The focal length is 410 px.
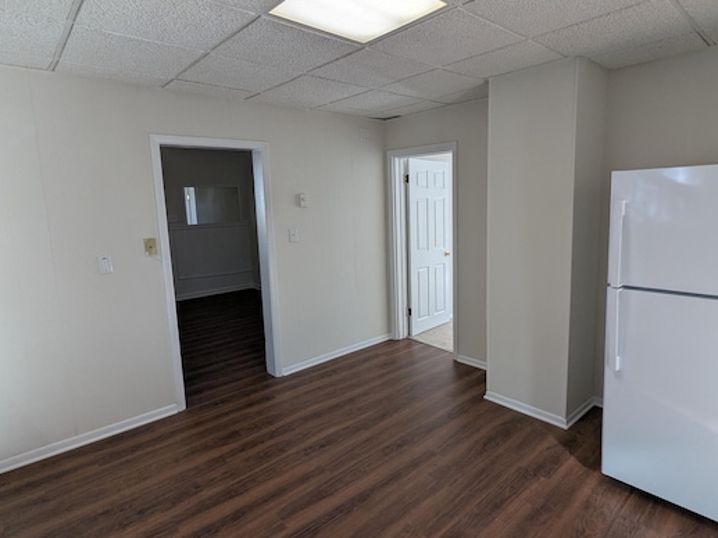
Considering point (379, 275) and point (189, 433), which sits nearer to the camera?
point (189, 433)

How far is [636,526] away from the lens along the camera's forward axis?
6.44ft

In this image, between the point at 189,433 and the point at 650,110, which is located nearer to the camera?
the point at 650,110

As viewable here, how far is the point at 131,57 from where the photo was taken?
94.8 inches

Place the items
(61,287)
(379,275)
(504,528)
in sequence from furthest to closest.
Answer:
(379,275) → (61,287) → (504,528)

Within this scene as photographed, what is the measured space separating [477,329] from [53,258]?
335 centimetres

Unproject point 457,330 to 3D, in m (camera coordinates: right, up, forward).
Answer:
(0.99, -0.61, 4.06)

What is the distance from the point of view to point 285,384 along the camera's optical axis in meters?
3.80

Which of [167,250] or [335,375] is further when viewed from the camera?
[335,375]

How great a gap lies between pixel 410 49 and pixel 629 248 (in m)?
1.60

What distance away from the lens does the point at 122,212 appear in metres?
3.01

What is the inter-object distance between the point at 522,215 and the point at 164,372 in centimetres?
294

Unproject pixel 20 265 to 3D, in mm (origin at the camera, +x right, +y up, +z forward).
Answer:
(-2084, 25, 2687)

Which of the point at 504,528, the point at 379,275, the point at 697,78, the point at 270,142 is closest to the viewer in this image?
the point at 504,528

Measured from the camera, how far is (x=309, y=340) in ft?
13.6

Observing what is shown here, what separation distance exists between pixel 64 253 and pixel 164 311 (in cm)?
75

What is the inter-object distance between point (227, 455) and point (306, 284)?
5.52 feet

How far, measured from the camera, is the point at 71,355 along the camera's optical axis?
9.57 ft

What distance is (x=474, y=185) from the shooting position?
368 centimetres

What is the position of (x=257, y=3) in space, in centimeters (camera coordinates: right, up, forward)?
(-43, 114, 178)

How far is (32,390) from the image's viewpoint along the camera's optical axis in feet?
9.19

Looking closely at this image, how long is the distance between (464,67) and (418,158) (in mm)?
1953

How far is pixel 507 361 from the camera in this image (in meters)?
3.11
